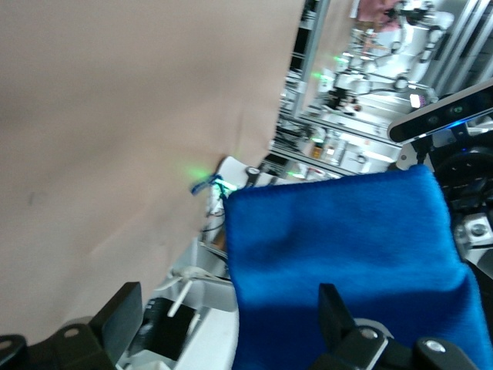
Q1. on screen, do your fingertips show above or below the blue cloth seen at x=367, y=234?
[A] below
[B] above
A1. A

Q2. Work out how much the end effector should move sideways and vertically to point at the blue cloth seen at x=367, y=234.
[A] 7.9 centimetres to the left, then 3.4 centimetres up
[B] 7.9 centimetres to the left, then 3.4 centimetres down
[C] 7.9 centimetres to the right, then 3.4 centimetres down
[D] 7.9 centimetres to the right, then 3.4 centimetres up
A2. D

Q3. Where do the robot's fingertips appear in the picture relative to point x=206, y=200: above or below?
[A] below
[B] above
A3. A

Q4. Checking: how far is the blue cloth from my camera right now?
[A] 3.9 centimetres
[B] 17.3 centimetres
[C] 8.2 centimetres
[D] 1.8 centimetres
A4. B

